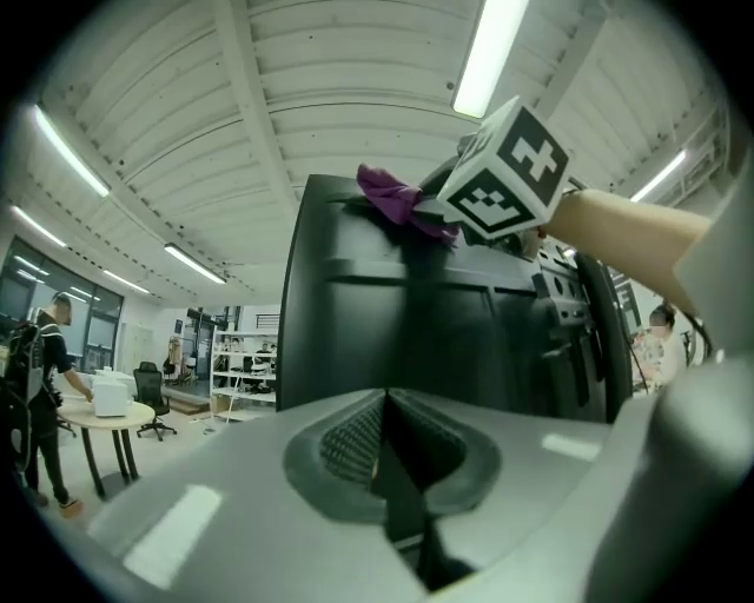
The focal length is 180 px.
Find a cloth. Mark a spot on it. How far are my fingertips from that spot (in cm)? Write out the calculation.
Where the fingertips would meet: at (392, 381), depth ≈ 11.0 cm
Cloth: at (395, 194), depth ≈ 23.3 cm
Ahead = object depth − fingertip depth = 23.3 − 11.0 = 12.3 cm
Right of the fingertips ≈ 1.4 cm
Down from the fingertips ≈ -20.4 cm
Straight-line distance = √(ahead² + right² + down²) = √(12.3² + 1.4² + (-20.4)²) = 23.9 cm
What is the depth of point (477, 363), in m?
0.206
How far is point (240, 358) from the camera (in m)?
3.014
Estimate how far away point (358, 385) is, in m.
0.163
